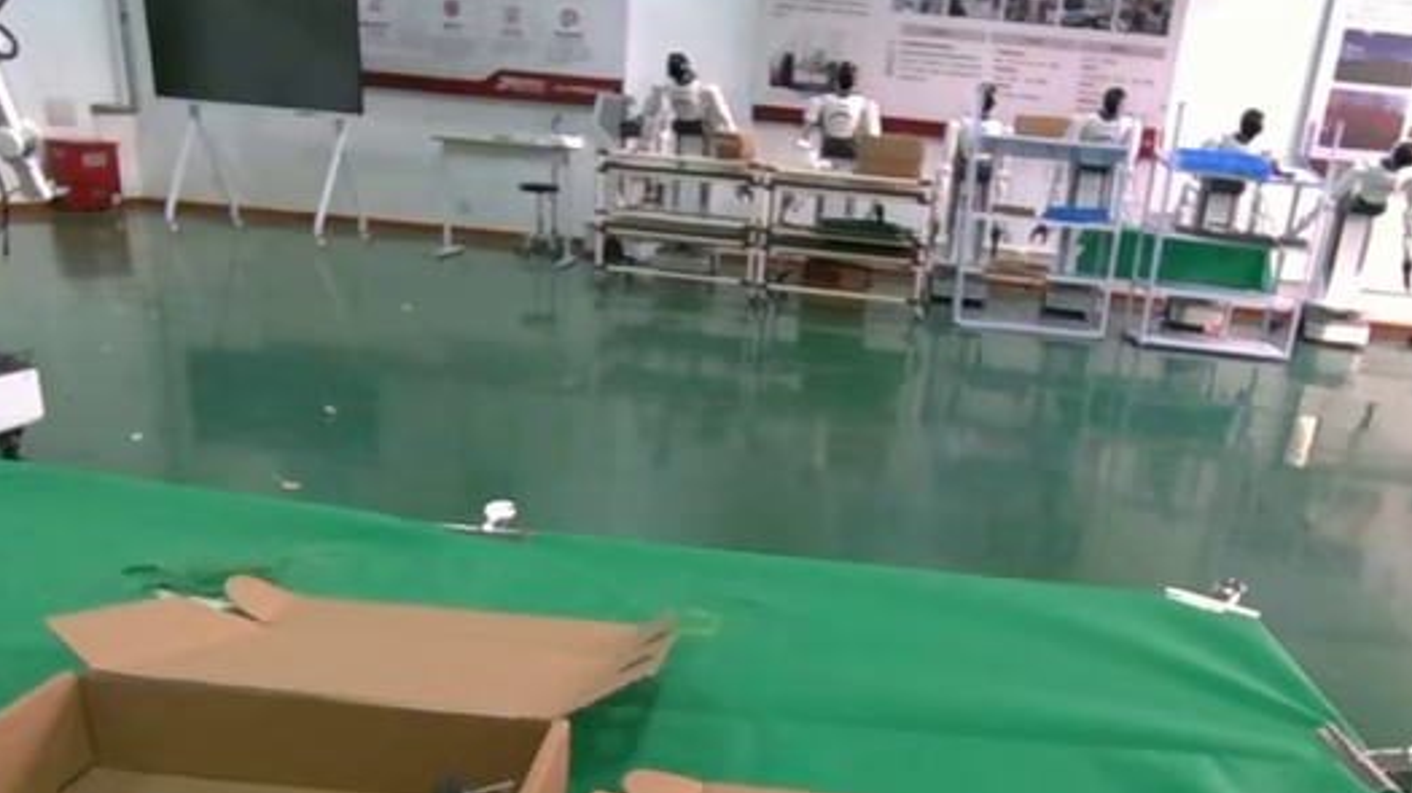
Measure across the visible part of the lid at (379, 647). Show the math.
True size ≈ 31.1 cm
Endpoints: (55, 618), (652, 673)
Size in the image = √((652 − 55)² + (673 − 618)²) = 600 px
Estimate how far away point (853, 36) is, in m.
5.803
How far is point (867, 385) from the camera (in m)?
4.444
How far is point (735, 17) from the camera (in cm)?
577.3
